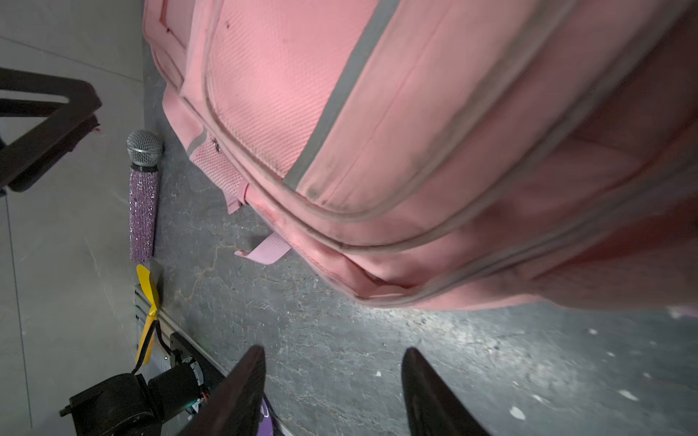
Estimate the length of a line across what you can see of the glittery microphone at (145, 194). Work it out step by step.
Real size ≈ 24.4 cm
Edge pixels: (144, 129), (148, 261)
Apparent size = √((148 - 144)² + (261 - 129)²) = 132 px
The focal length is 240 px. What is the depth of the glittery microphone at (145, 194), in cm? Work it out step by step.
Distance from the camera = focal length · real size / apparent size = 240 · 24.4 / 132 = 44.4 cm
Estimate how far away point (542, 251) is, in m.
0.099
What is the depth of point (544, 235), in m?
0.099
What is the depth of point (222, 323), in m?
0.365
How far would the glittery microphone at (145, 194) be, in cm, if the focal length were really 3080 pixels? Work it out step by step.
Distance from the camera = focal length · real size / apparent size = 3080 · 24.4 / 132 = 569.3 cm
